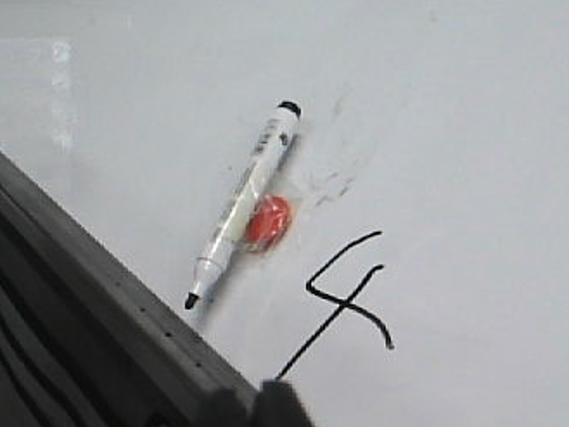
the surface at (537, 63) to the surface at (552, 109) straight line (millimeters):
33
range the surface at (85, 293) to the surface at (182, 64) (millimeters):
182
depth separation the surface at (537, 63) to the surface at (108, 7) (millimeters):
309
